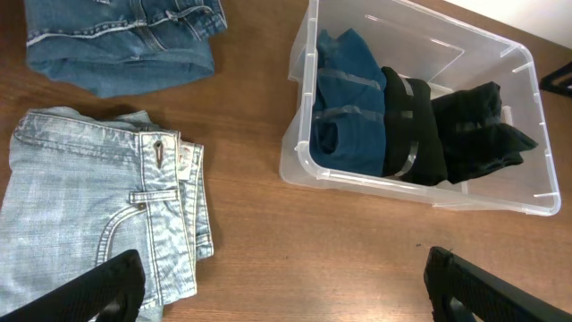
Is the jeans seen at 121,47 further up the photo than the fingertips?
yes
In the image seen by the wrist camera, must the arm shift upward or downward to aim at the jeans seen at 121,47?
up
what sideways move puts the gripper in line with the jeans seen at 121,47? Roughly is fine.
7in to the left
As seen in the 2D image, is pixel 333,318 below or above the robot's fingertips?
below
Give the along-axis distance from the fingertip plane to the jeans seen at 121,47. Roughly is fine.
~11in
